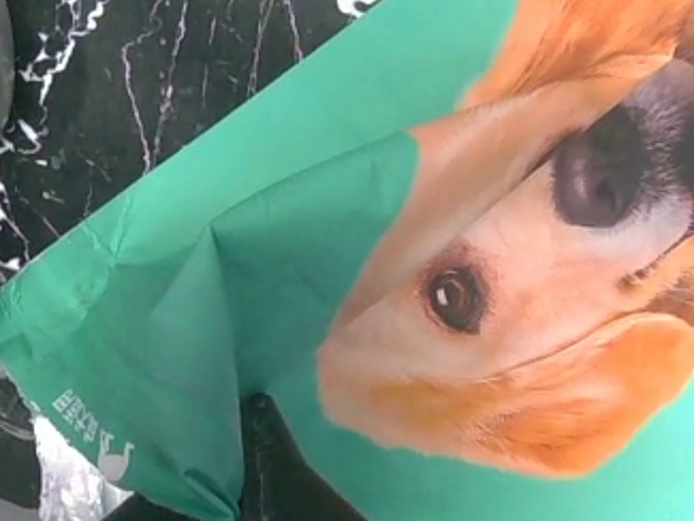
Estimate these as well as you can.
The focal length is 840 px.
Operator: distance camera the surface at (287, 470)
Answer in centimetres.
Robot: 10.5 centimetres
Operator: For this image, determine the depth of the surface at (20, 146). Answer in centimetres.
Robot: 41.5 centimetres
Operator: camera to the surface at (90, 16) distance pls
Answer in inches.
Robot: 15.3 inches
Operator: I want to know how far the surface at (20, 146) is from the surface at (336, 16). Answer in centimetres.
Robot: 17.4 centimetres
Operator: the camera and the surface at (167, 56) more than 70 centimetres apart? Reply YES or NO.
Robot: NO
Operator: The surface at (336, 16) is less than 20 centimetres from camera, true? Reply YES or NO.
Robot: NO
